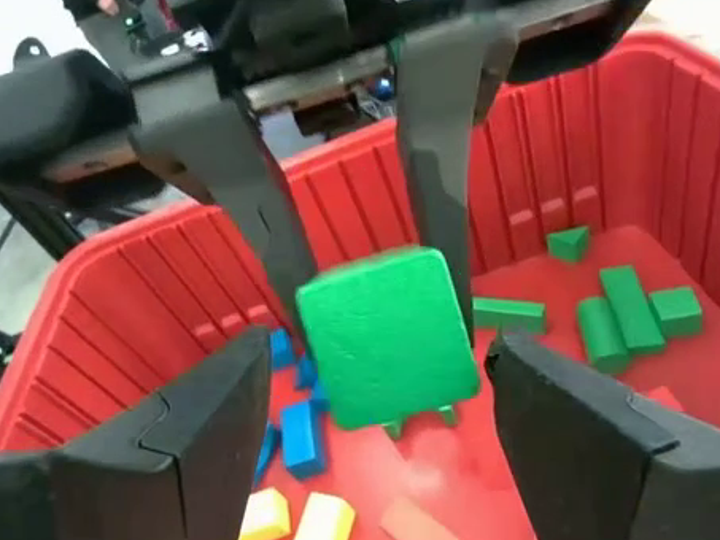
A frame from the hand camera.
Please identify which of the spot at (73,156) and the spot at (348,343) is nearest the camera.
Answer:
The spot at (348,343)
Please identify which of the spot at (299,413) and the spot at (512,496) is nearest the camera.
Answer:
The spot at (512,496)
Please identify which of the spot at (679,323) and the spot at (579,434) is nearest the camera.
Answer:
The spot at (579,434)
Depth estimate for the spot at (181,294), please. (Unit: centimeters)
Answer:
50.5 cm
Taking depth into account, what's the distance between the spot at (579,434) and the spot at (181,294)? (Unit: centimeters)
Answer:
47.9 cm
